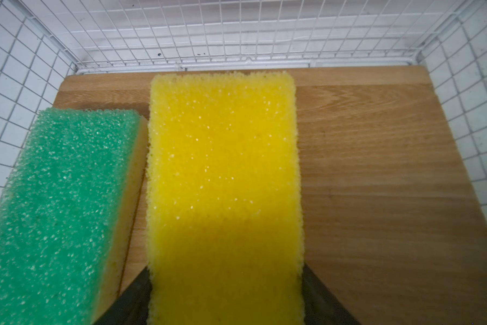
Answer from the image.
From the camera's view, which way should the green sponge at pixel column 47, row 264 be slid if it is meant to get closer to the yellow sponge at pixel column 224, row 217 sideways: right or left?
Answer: Right.
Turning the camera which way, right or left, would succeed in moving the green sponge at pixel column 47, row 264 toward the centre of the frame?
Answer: Left.
